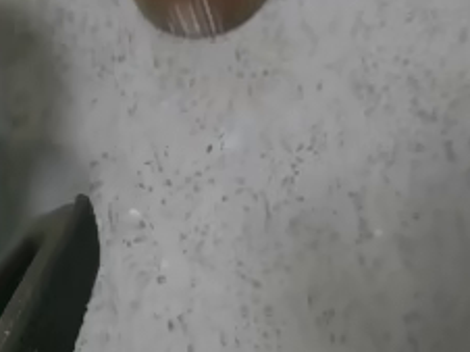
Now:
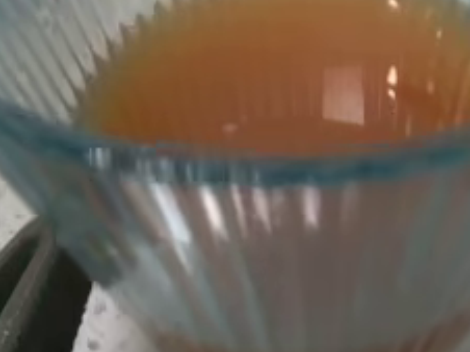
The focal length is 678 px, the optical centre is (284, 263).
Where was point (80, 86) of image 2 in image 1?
out of view
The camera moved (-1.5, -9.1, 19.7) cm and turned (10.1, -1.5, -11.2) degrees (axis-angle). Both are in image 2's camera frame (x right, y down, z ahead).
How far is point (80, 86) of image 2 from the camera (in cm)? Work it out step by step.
Match in image 1: out of view, so can't triangulate
Estimated depth ~ 10.8 cm
